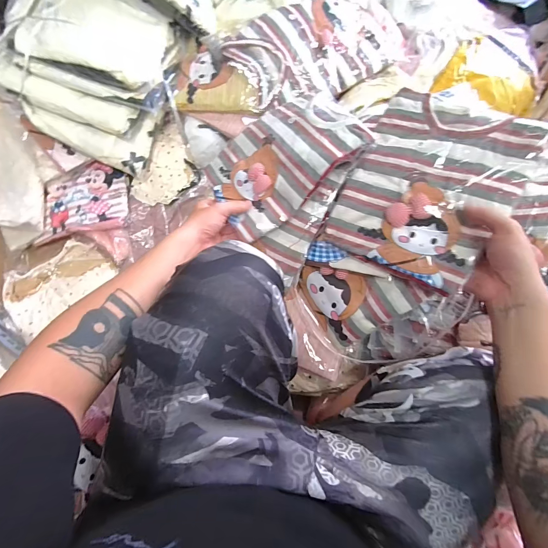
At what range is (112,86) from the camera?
0.581 meters

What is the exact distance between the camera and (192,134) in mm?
657

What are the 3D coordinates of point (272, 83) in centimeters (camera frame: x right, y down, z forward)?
(-0.1, -36.6, 58.7)

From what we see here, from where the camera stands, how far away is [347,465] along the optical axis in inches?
13.51

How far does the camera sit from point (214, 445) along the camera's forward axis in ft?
1.061

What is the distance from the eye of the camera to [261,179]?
533 mm

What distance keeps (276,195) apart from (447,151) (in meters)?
0.261

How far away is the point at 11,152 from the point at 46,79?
17.3cm

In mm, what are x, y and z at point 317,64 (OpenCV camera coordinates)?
(88, -411, 595)

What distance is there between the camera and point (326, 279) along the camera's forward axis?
0.536 m

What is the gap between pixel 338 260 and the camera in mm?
512

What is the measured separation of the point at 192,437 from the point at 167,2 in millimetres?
763

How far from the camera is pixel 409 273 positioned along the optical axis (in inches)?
16.73

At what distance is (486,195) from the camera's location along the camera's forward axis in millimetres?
392

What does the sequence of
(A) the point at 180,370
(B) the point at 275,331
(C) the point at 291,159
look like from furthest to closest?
(C) the point at 291,159, (B) the point at 275,331, (A) the point at 180,370

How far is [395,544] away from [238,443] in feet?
0.695

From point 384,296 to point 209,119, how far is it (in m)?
0.496

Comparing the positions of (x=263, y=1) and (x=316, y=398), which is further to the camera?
(x=263, y=1)

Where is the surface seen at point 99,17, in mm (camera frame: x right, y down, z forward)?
(-329, -487, 586)

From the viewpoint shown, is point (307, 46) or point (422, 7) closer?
point (307, 46)

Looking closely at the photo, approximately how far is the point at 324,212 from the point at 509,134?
26.8 centimetres

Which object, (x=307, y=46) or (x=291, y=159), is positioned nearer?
(x=291, y=159)

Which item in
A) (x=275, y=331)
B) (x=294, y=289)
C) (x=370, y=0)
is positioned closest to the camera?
(x=275, y=331)
